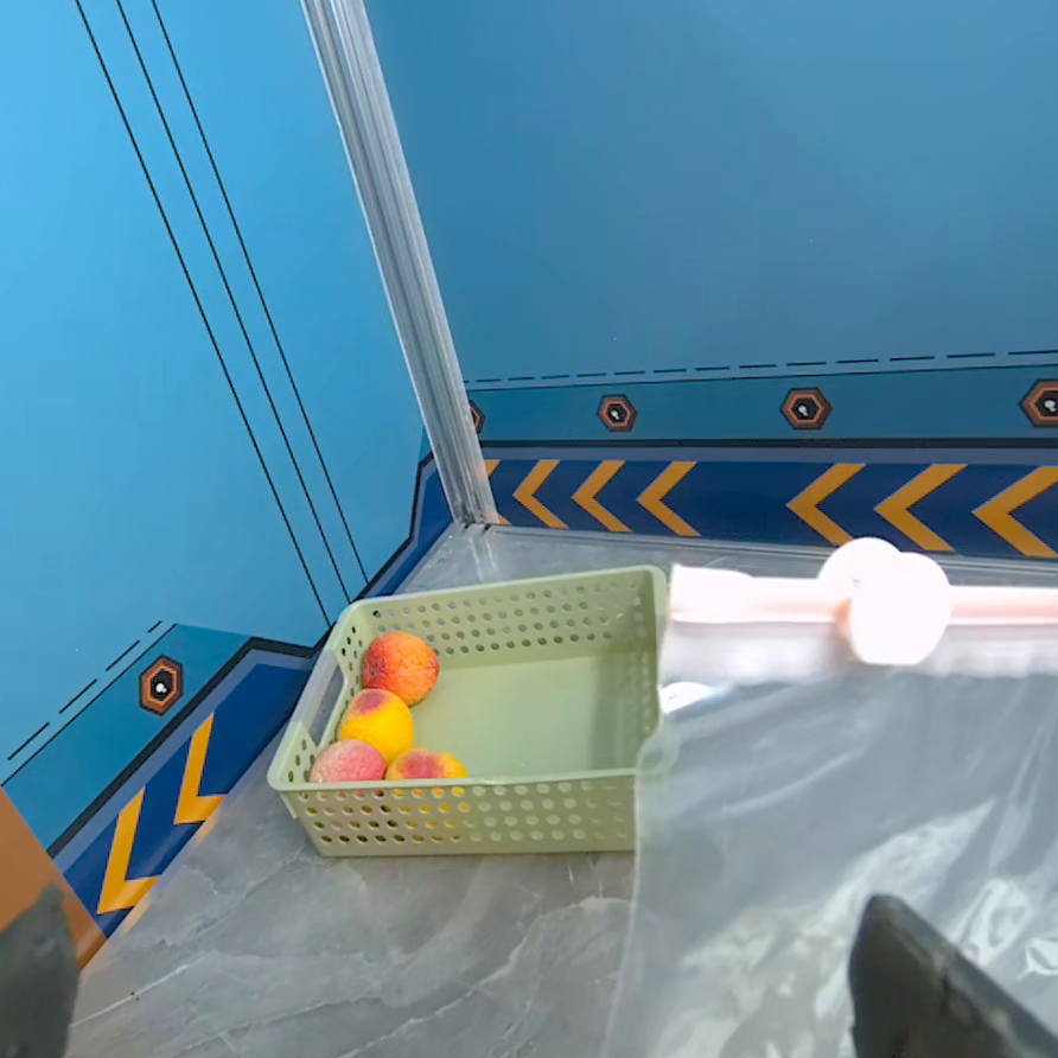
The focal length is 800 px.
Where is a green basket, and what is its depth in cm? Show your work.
Pixel: (545, 702)
Endpoints: (294, 715), (660, 708)
Span in pixels = sqrt((660 - 294)^2 + (715 - 708)^2) = 366 px
True span ≈ 29.7 cm
Depth = focal length * true span / span in pixels = 800 * 29.7 / 366 = 64.9 cm
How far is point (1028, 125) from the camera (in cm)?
59.8
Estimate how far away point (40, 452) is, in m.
0.584
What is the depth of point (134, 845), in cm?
65.7
